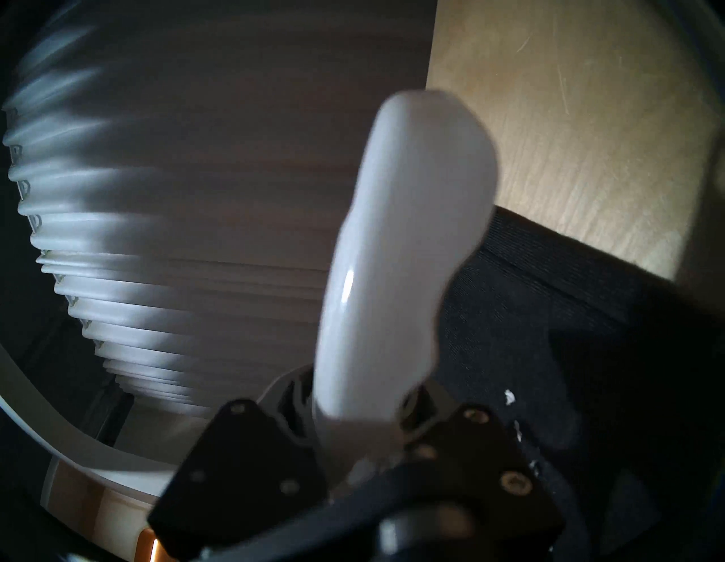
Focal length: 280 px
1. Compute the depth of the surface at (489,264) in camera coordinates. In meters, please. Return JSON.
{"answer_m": 0.18}
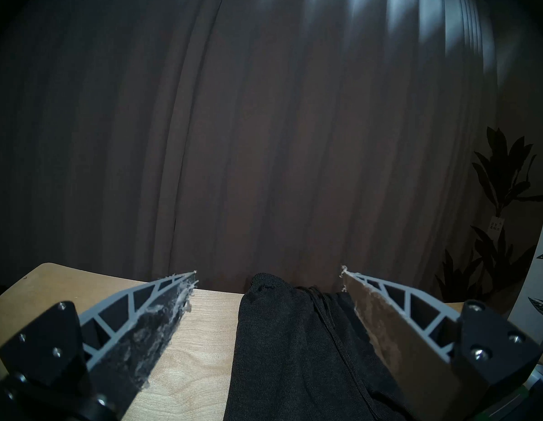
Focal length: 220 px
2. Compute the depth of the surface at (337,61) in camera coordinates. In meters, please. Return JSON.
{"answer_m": 1.01}
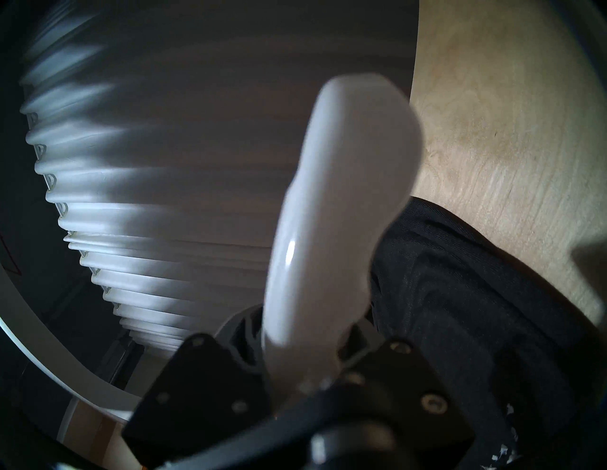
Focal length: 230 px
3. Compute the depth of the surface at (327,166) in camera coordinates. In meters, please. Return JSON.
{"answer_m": 0.06}
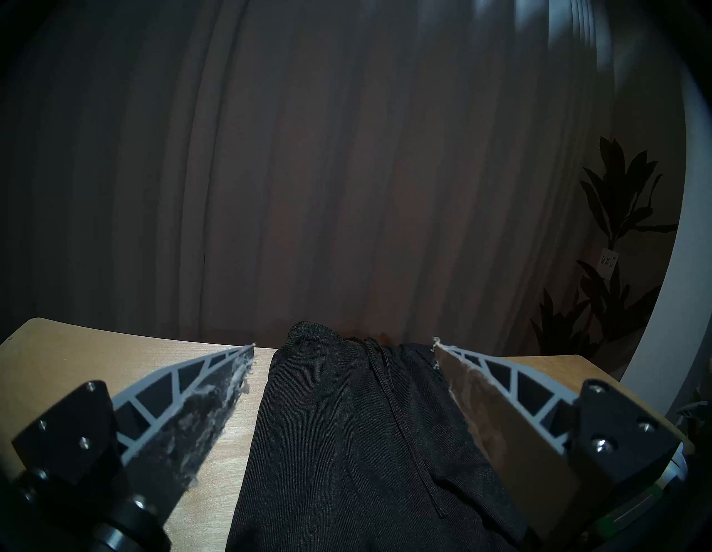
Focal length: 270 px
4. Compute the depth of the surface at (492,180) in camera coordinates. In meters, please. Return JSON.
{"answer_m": 1.09}
